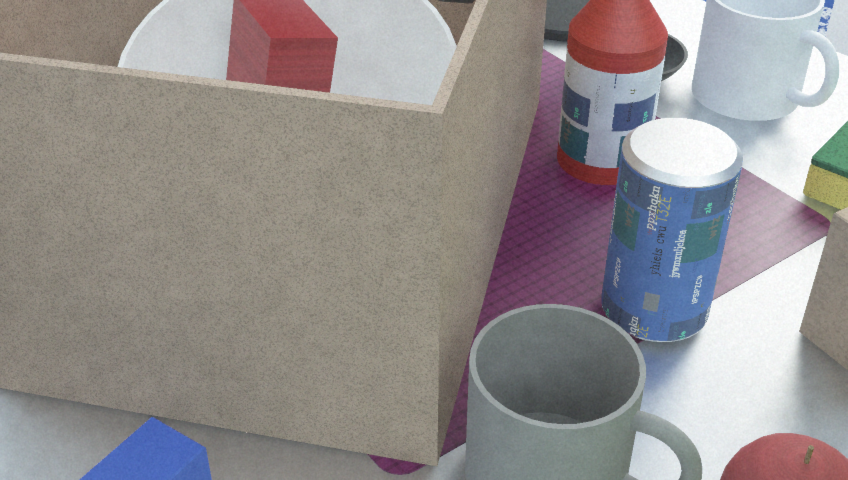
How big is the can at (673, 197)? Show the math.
True size ≈ 13.2 cm
Edges: (645, 339), (689, 119)
Size in pixels = √((689 − 645)² + (339 − 119)²) = 224 px
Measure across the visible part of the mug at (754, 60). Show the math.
True size ≈ 10.9 cm
Edges: (696, 60), (838, 60)
Size in pixels = 838 − 696 = 142 px
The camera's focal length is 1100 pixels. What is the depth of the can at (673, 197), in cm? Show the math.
Distance from the camera = focal length × true size / size in pixels = 1100 × 13.2 / 224 = 64.8 cm
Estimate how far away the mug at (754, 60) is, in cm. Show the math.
Distance from the camera = focal length × true size / size in pixels = 1100 × 10.9 / 142 = 84.4 cm
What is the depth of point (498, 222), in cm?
71.0
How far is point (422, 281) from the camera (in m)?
0.51
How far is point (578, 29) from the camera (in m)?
0.74
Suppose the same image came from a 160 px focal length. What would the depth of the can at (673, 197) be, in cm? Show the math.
Distance from the camera = focal length × true size / size in pixels = 160 × 13.2 / 224 = 9.4 cm
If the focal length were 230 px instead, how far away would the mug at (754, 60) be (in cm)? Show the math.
Distance from the camera = focal length × true size / size in pixels = 230 × 10.9 / 142 = 17.7 cm
